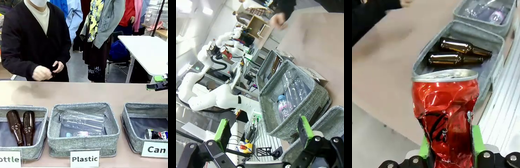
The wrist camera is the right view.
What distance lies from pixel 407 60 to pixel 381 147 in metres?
0.964

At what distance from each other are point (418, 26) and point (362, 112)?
1.084 metres

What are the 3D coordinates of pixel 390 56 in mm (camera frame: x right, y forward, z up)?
(-177, 628, 108)

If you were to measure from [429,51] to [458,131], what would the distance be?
0.460m

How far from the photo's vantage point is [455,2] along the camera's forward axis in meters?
0.800

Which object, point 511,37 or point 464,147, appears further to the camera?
point 511,37

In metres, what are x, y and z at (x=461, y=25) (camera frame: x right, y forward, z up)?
(0.093, 0.603, 0.225)

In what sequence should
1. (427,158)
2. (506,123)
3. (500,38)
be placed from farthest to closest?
(506,123), (500,38), (427,158)

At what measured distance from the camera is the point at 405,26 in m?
0.711

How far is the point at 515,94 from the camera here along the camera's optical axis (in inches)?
26.59

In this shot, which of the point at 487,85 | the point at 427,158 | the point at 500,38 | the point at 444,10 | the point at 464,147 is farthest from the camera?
the point at 444,10

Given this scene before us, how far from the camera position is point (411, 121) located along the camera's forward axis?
19.53 inches

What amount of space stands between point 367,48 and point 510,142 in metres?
0.693

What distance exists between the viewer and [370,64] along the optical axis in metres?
0.614

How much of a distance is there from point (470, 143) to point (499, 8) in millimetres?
809

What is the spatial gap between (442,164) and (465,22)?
0.574 m

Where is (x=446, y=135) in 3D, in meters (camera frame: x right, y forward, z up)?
(0.008, 0.125, -0.040)

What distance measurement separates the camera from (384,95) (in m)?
0.545

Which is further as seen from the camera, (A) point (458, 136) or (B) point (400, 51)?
(B) point (400, 51)

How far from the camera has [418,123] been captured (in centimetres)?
49.3

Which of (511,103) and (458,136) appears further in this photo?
(511,103)

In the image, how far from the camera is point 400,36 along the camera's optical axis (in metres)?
0.683

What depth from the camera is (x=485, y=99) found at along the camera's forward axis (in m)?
0.500
